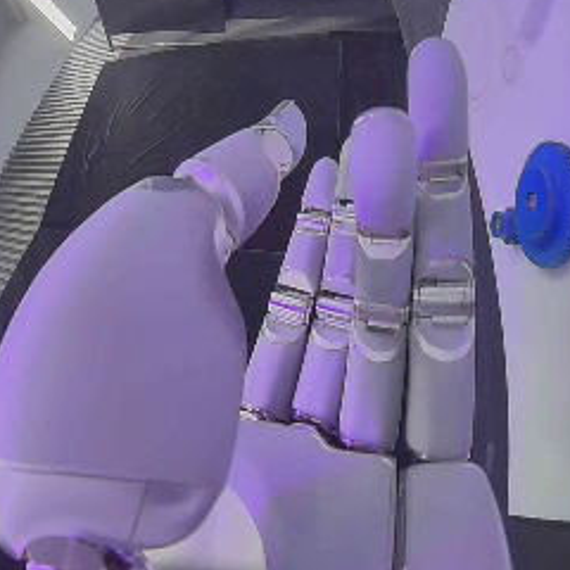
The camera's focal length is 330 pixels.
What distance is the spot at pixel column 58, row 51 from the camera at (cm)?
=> 125 cm
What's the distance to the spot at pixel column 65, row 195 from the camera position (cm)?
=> 89 cm
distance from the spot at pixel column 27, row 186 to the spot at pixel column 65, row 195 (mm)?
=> 251 mm
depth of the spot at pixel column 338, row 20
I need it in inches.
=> 40 in
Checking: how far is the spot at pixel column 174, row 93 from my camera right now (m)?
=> 0.99 m
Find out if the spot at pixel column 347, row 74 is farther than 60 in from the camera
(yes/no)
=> No
